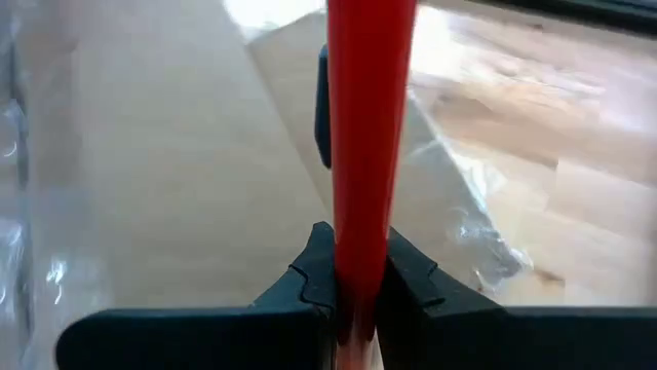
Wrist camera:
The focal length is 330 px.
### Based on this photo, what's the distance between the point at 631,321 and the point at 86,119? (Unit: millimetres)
395 mm

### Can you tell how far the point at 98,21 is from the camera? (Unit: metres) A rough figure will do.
0.37 m

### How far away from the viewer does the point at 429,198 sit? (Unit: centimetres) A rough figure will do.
26 cm

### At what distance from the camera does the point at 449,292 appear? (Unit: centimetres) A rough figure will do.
6 cm

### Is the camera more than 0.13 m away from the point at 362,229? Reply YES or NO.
NO

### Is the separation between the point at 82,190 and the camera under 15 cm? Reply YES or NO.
NO

